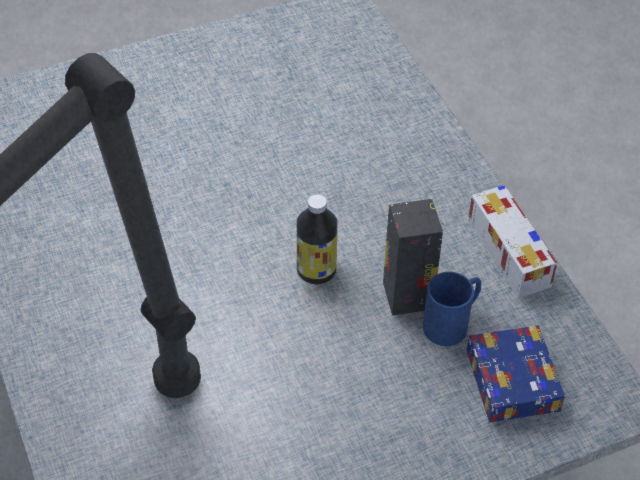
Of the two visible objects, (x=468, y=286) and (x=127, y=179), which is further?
(x=468, y=286)

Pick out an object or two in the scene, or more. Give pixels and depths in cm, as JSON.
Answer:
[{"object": "mug", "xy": [446, 319], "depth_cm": 199.5}]

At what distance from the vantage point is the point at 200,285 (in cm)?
213.0

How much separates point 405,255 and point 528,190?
4.395ft

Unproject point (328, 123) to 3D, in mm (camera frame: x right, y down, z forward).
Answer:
(16, -226, 2386)

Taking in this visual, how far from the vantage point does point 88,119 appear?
4.766ft

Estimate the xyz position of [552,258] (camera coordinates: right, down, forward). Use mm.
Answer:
(394, 31, 2086)

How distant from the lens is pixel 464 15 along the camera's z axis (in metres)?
3.687

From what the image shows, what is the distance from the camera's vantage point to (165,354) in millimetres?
1915

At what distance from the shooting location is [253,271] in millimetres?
2151

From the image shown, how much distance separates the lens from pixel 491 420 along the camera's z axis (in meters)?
1.953

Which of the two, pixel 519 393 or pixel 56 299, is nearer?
pixel 519 393

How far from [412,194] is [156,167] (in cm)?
48.1

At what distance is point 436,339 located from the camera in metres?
2.045

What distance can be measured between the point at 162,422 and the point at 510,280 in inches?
25.28

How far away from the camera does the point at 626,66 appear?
11.643ft

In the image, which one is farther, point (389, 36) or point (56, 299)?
point (389, 36)

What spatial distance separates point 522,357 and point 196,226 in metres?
0.632
